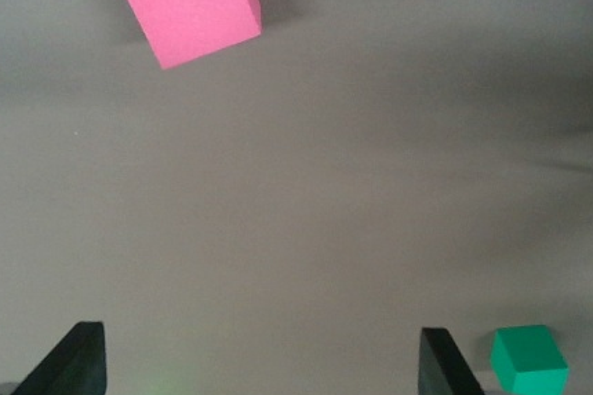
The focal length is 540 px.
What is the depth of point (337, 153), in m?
0.403
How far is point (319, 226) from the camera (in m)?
0.439
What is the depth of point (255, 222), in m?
0.433
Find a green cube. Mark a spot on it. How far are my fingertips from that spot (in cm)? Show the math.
Where the fingertips would meet: pixel (263, 356), depth ~ 16.4 cm
Green cube: pixel (530, 362), depth ~ 48.7 cm
Forward = object depth - fingertip depth = 48.7 - 16.4 = 32.3 cm
Right of the fingertips ~ 22.4 cm
Down from the fingertips ~ 12.9 cm
Total distance = sqrt(forward**2 + right**2 + down**2) = sqrt(32.3**2 + 22.4**2 + 12.9**2) = 41.4 cm
